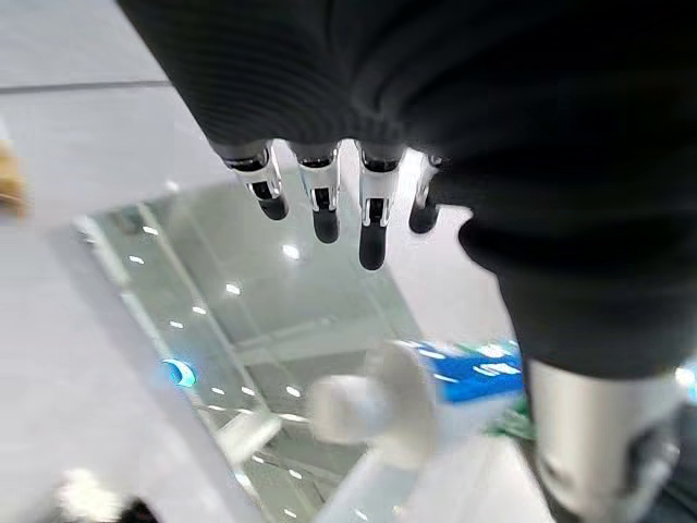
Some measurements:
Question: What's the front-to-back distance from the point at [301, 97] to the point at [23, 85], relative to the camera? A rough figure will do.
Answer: 0.41 meters

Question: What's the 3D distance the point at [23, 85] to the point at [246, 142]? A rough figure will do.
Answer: 0.64 meters

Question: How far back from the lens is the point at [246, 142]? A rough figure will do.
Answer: 0.09 meters

